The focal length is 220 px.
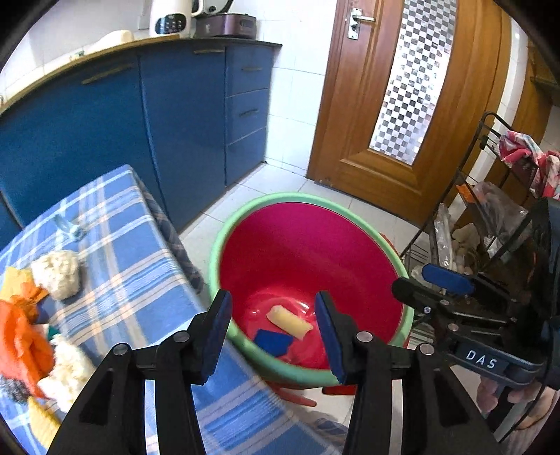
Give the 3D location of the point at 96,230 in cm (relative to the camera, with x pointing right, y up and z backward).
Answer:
(-23.4, 1.1, -21.1)

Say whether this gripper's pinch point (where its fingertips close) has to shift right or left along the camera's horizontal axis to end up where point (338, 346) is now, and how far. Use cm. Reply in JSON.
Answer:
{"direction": "right", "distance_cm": 2.5}

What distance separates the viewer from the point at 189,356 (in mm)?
70

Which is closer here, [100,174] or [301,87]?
[100,174]

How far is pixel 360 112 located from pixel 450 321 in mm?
1050

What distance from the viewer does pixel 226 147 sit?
3.016ft

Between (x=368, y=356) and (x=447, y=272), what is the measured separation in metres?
0.155

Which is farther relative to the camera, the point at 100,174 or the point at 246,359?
the point at 100,174

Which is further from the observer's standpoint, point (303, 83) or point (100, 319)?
point (303, 83)

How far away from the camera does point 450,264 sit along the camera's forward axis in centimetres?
50.8

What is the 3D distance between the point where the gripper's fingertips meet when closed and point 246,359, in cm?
8.1

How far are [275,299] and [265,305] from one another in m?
0.026

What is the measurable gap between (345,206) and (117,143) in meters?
1.102

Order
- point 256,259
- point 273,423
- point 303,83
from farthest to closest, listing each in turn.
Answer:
point 303,83 > point 256,259 > point 273,423

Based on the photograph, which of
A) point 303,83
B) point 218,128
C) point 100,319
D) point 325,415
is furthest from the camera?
point 303,83

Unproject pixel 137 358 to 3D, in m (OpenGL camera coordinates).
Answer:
(-0.056, -0.049, -0.065)

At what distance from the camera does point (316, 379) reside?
150 millimetres

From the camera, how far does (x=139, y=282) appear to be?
0.578 feet

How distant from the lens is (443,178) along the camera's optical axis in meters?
0.843

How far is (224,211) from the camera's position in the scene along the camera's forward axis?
104.3cm

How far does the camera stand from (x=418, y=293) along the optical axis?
0.129 meters

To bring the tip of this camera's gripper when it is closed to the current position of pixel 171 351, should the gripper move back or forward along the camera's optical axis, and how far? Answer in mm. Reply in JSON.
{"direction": "back", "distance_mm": 63}

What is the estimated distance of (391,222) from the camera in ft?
3.663

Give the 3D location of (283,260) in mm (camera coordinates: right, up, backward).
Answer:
(15, -39, -383)

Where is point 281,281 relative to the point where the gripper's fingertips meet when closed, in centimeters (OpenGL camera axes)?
(1.2, -5.1, -30.1)

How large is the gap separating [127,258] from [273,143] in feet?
4.006

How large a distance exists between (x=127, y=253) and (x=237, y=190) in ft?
3.280
